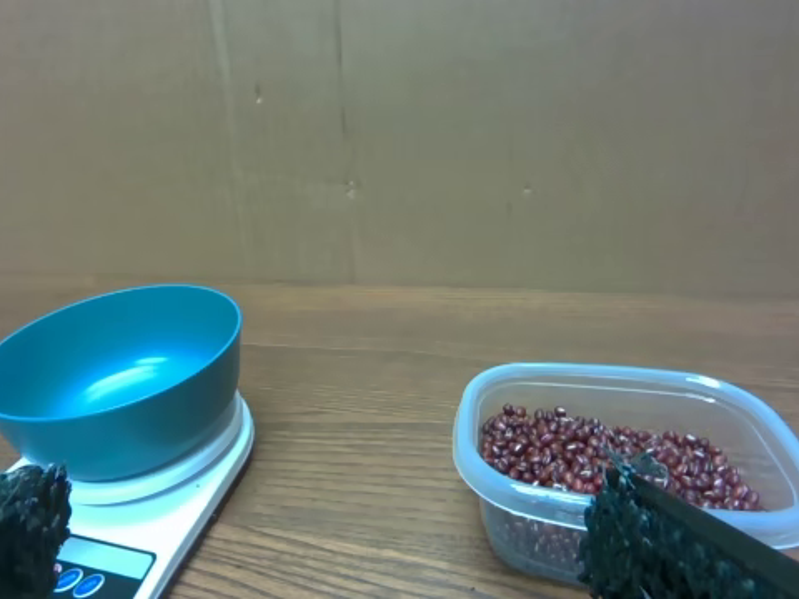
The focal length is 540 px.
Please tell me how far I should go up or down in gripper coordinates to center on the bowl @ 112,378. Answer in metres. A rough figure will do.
You'd move 0.16 m down.
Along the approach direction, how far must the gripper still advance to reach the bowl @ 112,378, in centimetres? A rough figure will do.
28 cm forward.
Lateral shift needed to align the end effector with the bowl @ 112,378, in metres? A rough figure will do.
Close to 0.17 m left.
